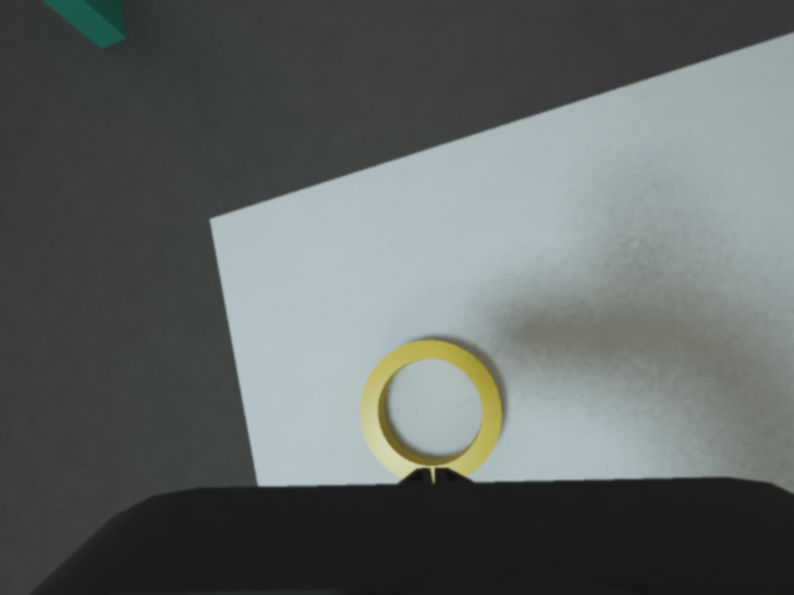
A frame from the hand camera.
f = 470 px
The fingertips would draw even with the roll of tape at (380, 427) after a forward move of 208 mm.
Looking down the gripper's axis, the fingertips are behind the point at (669, 282) by 213 mm.
Relative to the jaws and in their own frame, the point at (773, 331) is 253 mm right, 9 mm up and 193 mm forward.
The separation between the fingertips and the point at (331, 415) measures 256 mm.
To point straight at the point at (669, 282), the robot's hand shifts in its camera picture up.
